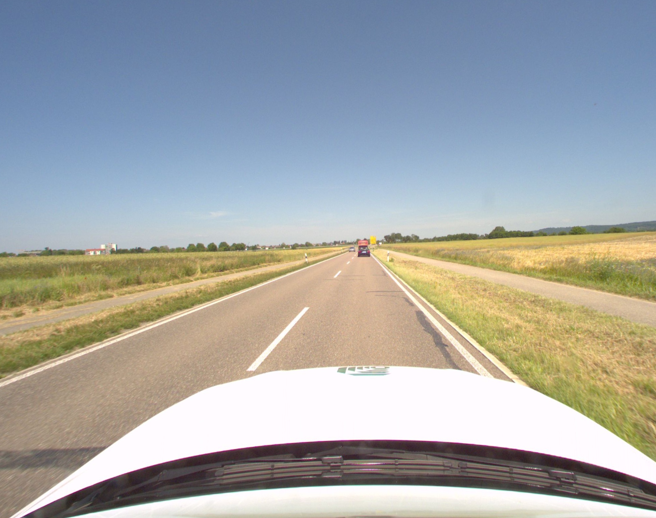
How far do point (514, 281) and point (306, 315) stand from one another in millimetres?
10010

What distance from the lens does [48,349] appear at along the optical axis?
5382mm

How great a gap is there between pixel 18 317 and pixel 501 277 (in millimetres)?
17457

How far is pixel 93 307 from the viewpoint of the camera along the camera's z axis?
37.5 feet

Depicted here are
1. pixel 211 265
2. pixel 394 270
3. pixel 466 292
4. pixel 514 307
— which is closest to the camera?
pixel 514 307

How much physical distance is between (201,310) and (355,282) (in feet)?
22.5

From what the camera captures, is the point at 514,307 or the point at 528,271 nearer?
the point at 514,307

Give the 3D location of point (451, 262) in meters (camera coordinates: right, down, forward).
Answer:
(11.00, 0.32, 27.50)

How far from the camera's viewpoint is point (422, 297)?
913 centimetres

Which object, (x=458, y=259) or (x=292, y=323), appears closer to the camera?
(x=292, y=323)

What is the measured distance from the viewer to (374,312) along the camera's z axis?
23.9 ft

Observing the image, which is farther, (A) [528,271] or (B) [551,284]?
(A) [528,271]

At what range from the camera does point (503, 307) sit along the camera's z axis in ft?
24.7

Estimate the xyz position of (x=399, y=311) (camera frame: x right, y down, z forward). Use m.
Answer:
(1.66, 1.19, 7.29)

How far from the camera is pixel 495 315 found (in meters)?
6.20

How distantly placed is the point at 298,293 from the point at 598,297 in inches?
352

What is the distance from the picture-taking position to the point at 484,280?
12.9m

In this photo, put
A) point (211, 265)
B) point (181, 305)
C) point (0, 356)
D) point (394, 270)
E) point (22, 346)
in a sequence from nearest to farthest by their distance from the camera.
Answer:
point (0, 356) → point (22, 346) → point (181, 305) → point (394, 270) → point (211, 265)

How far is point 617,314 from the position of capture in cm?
651

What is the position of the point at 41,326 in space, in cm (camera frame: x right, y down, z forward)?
(-628, 146, 790)

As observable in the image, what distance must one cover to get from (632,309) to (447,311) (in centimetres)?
450

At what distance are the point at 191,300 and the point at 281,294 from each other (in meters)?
2.56

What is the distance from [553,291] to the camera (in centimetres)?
1005
